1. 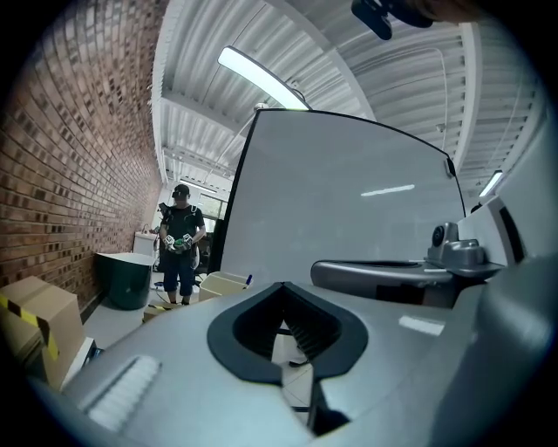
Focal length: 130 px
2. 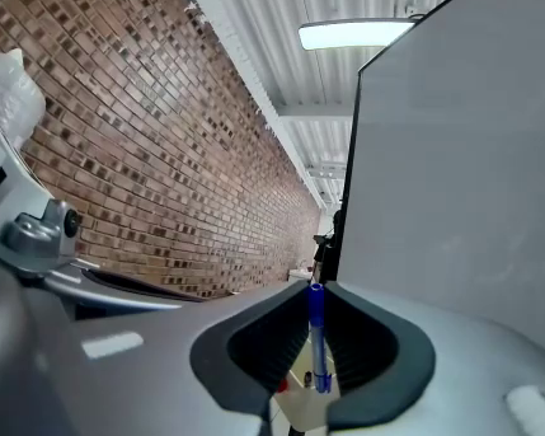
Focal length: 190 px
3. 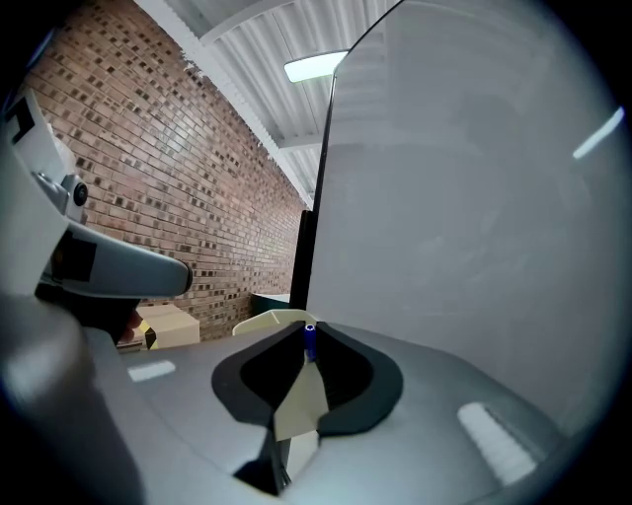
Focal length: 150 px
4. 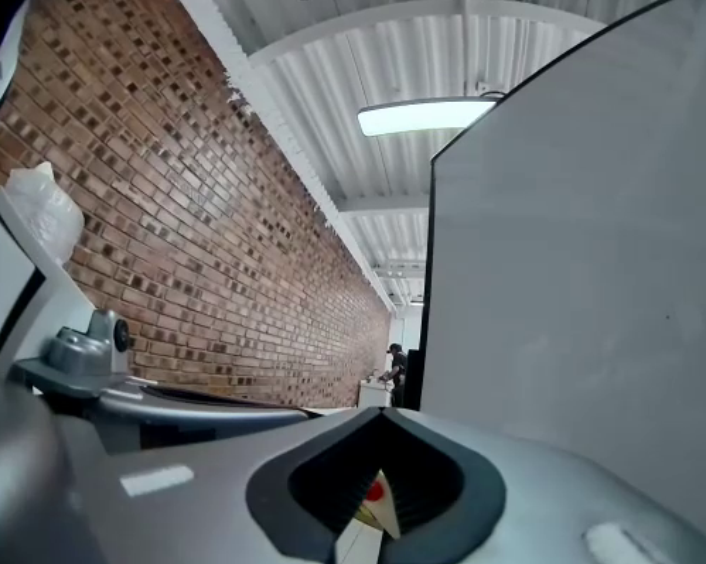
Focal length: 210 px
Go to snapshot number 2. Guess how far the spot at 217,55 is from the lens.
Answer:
1231 mm
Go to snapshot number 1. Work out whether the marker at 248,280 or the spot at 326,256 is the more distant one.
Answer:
the spot at 326,256
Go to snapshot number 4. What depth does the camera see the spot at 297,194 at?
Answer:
1786 mm
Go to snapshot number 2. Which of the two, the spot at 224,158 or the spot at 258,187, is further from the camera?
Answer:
the spot at 258,187
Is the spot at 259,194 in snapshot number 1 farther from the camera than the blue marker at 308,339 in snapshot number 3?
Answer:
yes
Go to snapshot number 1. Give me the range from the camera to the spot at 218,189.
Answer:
3713 mm
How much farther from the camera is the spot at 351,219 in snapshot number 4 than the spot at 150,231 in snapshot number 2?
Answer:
1769 mm
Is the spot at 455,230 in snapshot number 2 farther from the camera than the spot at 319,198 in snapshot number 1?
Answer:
no
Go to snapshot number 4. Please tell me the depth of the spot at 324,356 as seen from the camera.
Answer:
2214 mm
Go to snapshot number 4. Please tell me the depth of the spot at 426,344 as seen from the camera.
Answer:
387 mm
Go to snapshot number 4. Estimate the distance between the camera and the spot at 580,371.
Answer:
137 mm
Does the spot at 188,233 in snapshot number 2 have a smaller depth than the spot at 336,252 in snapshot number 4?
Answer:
yes
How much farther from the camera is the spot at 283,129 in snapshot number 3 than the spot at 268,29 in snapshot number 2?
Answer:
479 mm
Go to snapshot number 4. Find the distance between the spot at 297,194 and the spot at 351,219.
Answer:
1230 mm
